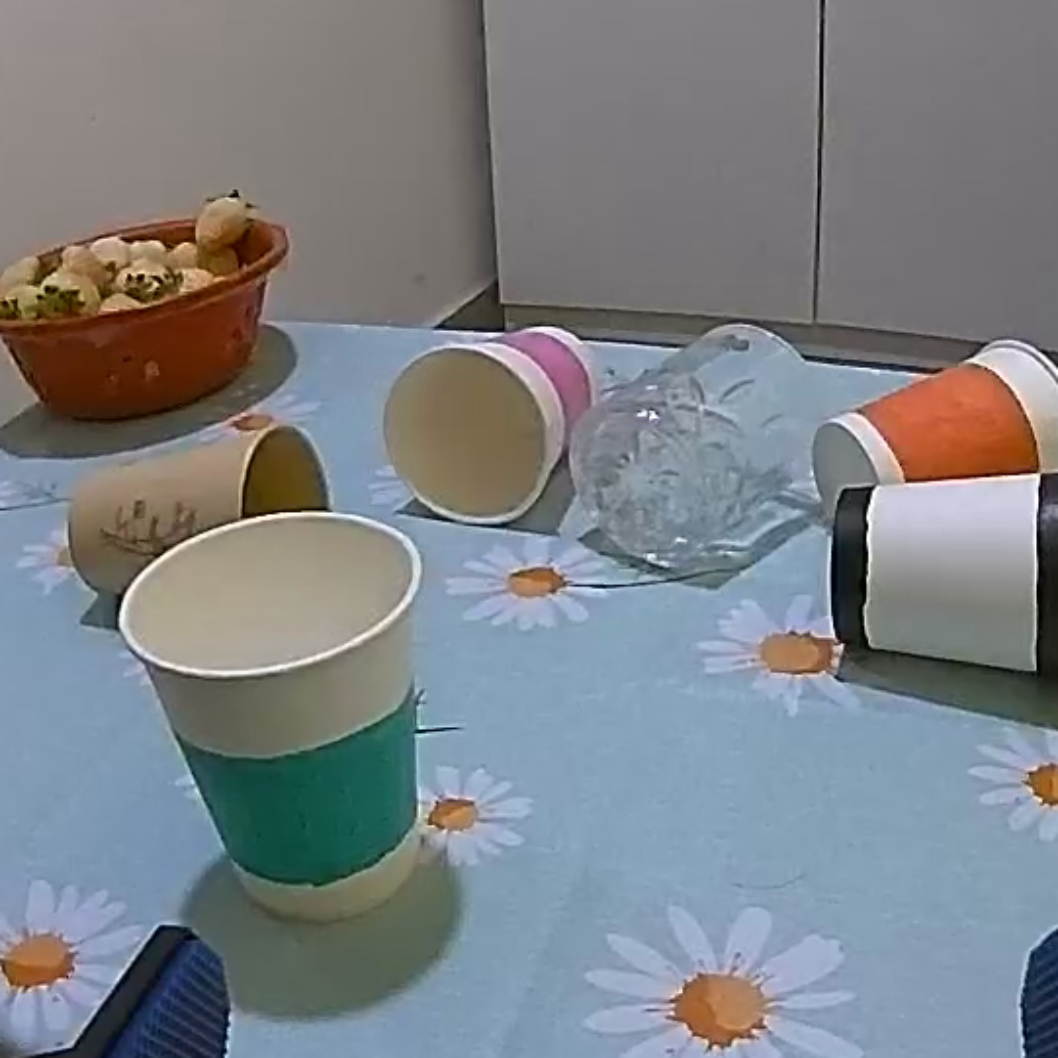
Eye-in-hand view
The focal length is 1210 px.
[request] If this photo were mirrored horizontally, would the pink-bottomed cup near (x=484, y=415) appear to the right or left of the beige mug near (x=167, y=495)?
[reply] left
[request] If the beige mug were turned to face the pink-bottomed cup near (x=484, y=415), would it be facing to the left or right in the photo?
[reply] right
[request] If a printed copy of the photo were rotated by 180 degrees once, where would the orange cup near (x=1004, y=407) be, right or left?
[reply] left
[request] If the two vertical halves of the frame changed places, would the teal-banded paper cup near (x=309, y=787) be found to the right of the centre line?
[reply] yes
